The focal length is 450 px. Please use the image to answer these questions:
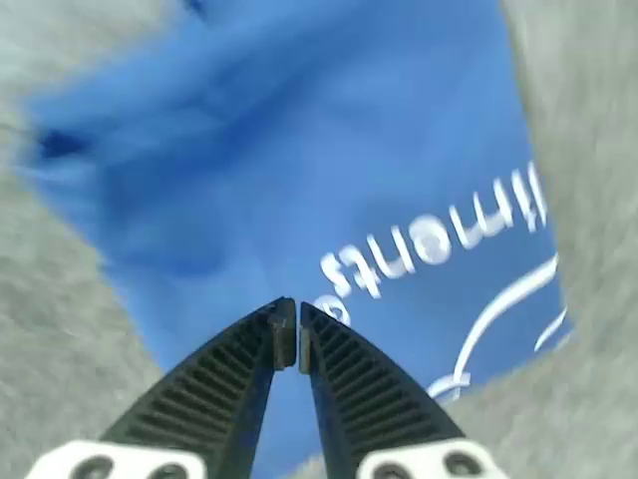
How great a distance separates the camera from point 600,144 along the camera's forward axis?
0.512 ft

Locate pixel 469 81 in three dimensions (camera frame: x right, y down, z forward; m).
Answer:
(0.046, -0.052, 0.147)

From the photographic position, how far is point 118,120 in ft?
0.496

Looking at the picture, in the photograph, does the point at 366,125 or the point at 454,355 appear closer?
the point at 366,125

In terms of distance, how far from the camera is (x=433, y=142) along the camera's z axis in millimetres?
155

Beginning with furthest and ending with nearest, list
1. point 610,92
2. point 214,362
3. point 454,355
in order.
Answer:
point 454,355
point 610,92
point 214,362

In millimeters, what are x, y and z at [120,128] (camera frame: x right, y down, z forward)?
(-70, -38, 152)

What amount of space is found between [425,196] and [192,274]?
94 millimetres

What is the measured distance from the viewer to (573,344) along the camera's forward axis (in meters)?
0.191

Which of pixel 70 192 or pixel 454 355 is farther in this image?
pixel 454 355

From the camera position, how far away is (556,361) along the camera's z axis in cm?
19.5

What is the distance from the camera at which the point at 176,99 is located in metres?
0.148

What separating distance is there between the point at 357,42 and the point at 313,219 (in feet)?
0.201

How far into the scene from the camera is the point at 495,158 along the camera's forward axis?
157 millimetres

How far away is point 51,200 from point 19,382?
95 millimetres

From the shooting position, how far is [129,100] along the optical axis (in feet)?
0.488

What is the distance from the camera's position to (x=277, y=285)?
6.99 inches

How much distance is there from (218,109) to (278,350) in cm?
8.2

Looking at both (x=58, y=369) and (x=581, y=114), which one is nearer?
(x=581, y=114)

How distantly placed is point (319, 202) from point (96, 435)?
160 millimetres

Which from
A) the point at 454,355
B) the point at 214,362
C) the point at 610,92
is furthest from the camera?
the point at 454,355

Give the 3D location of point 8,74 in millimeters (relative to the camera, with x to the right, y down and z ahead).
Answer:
(-104, -54, 146)

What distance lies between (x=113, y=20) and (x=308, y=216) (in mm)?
88
